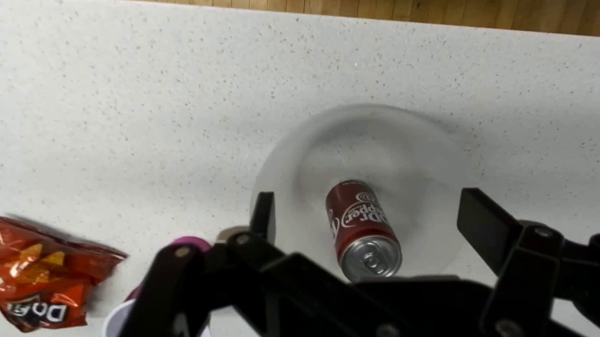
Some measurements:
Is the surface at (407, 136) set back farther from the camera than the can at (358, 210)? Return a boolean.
True
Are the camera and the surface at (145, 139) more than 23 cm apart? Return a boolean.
True
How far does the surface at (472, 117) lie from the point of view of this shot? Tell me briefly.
The surface at (472, 117) is at a depth of 35.8 cm.
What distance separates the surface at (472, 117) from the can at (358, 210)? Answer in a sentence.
The 3D distance between the surface at (472, 117) and the can at (358, 210) comes to 16.3 cm.
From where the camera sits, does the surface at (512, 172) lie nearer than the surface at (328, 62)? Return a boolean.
False
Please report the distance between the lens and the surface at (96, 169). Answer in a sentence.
The z-distance from the camera to the surface at (96, 169) is 36.4 cm.
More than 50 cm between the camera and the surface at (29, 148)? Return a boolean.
False
